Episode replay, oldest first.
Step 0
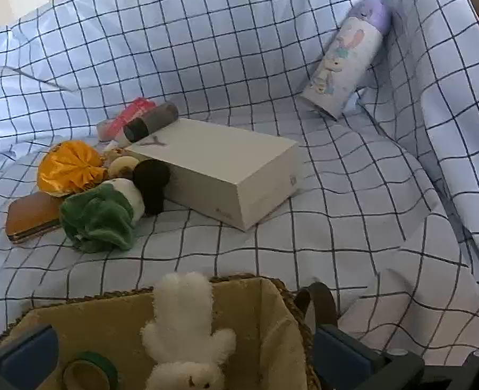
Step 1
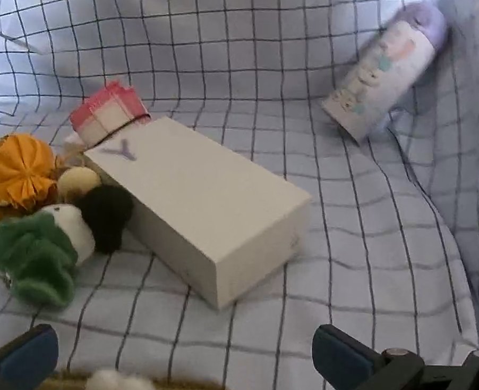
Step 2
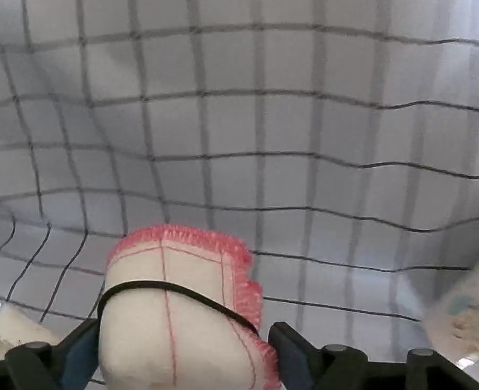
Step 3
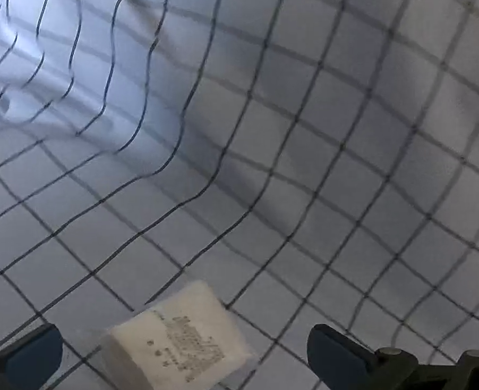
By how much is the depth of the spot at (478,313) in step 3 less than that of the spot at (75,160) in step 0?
18.9 cm

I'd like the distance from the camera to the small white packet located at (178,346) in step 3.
16.4 cm

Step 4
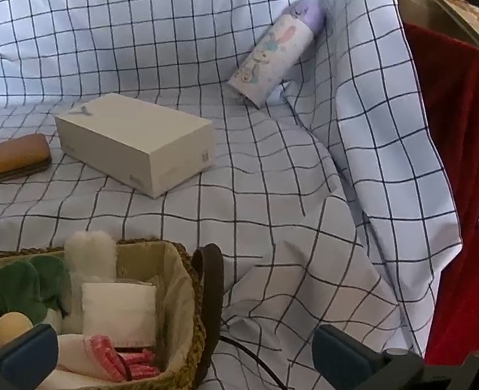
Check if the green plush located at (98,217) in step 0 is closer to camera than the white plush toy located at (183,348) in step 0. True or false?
False

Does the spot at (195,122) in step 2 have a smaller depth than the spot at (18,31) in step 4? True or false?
True

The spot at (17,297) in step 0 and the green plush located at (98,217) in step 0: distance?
11.0 cm

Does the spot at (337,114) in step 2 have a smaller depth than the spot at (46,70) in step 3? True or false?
True

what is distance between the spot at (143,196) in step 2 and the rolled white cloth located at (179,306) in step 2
13.4 cm

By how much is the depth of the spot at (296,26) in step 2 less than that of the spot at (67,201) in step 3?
4.6 cm

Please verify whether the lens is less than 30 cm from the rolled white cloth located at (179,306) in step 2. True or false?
True

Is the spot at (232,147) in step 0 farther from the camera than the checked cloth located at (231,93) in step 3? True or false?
True

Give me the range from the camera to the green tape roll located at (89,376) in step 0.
30.2 cm

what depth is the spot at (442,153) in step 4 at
32.8 cm

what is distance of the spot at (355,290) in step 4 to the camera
33.7 cm

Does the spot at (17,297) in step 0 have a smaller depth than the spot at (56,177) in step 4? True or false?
True

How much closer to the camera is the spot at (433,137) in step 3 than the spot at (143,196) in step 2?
3.8 cm

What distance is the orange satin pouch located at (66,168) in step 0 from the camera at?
40.7 cm

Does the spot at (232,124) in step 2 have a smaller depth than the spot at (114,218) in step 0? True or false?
True

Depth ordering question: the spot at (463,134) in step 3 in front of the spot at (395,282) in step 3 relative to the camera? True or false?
True

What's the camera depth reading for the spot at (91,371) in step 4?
20.4 cm

